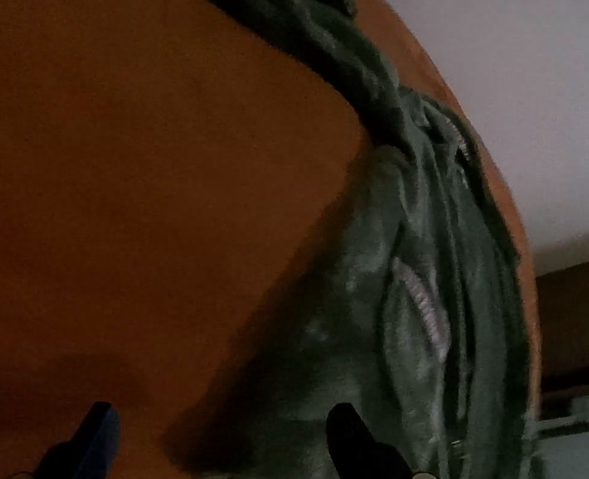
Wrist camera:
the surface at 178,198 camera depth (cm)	16.1
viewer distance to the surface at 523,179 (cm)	119.8
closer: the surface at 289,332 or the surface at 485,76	surface at 289,332
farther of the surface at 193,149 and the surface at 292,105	surface at 292,105
